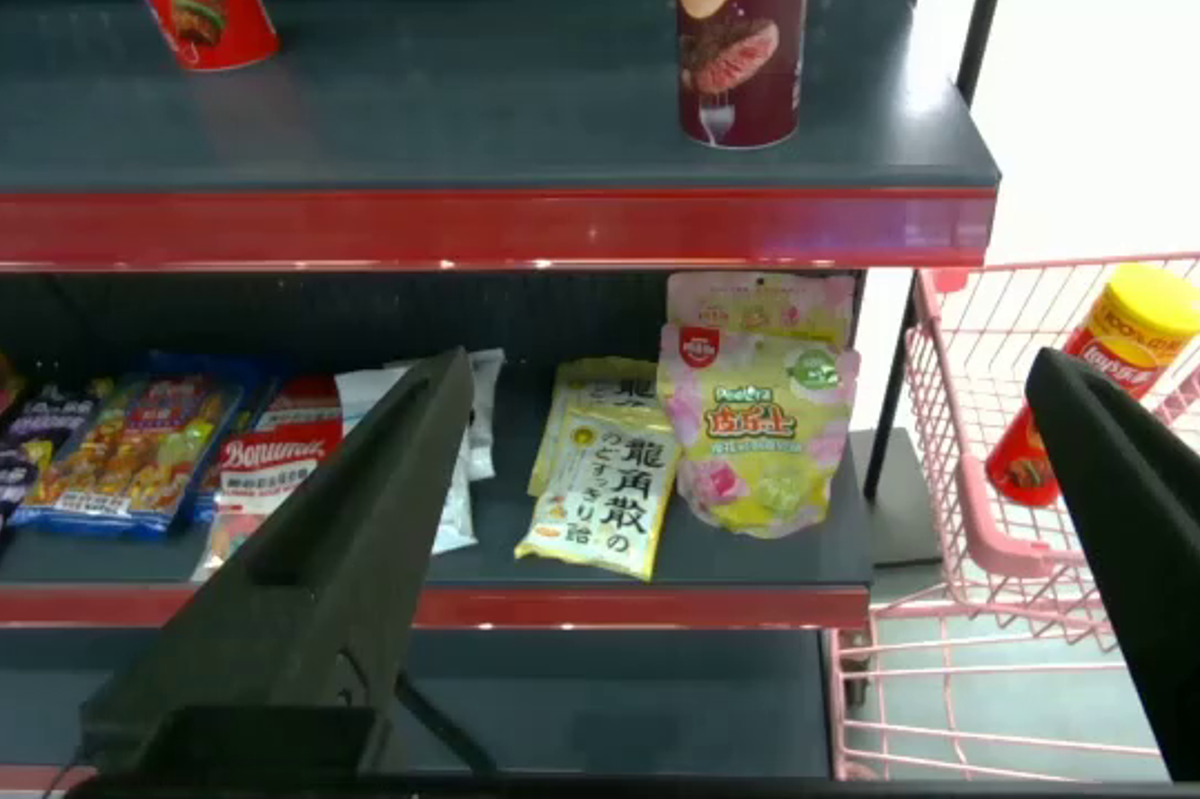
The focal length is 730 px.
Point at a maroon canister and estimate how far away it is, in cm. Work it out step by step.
Location: (740, 32)
Endpoints: (680, 73), (800, 73)
Apparent size = 800 − 680 = 120 px
Physical size ≈ 6.1 cm
Depth = focal length × physical size / apparent size = 730 × 6.1 / 120 = 37.1 cm
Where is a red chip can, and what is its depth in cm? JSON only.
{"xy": [219, 32], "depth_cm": 46.8}
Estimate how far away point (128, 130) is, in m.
0.43
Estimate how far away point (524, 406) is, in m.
0.82
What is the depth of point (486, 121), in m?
0.43
